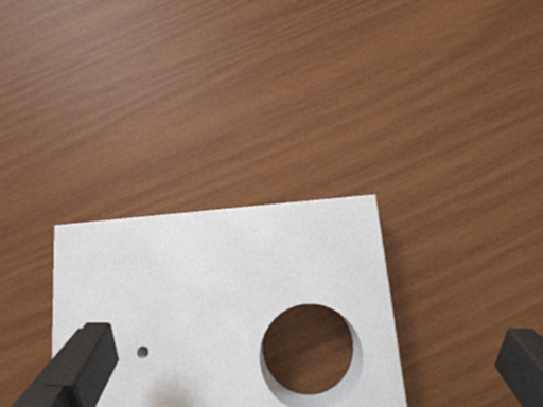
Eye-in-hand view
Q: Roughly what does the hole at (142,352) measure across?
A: Approx. 0.4 cm.
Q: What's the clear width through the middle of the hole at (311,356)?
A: Approx. 3.5 cm.
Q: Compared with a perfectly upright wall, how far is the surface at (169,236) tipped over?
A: Approx. 90 deg.
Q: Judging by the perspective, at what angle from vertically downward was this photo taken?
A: Approx. 10 deg.
